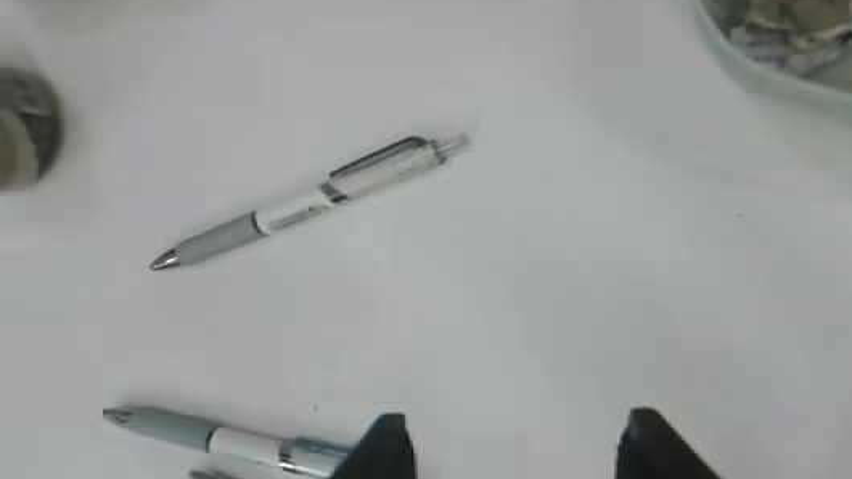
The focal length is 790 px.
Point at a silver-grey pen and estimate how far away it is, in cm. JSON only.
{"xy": [415, 155], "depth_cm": 31.9}
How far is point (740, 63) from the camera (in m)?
0.29
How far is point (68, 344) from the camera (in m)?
0.36
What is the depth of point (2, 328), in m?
0.37
